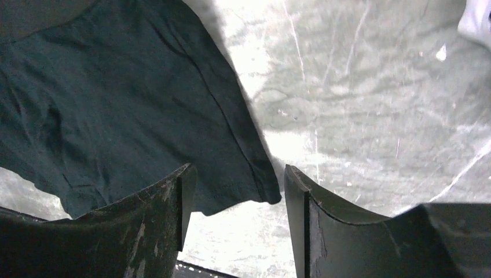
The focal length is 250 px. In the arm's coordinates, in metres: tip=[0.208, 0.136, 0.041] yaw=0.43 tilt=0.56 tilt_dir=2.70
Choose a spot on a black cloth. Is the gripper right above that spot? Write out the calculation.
Black cloth: pixel (123, 107)
Spot straight below the gripper: (258, 147)
Offset right in the image ≈ -0.111 m
Offset up in the image ≈ 0.017 m
Image right, in the arm's axes = (cos(yaw), sin(yaw)) = (cos(0.43), sin(0.43)) = (0.909, 0.417)
Image up, in the arm's axes = (-sin(yaw), cos(yaw)) = (-0.417, 0.909)
Move = offset right * image right + offset up * image up = -0.111 * (0.909, 0.417) + 0.017 * (-0.417, 0.909) = (-0.108, -0.031) m
Target = tip + move = (0.208, 0.136) + (-0.108, -0.031) = (0.100, 0.105) m
Length of the move = sqrt((-0.108)^2 + (-0.031)^2) = 0.112 m
Lined up (within 0.02 m)? 0.112 >= 0.02, so no
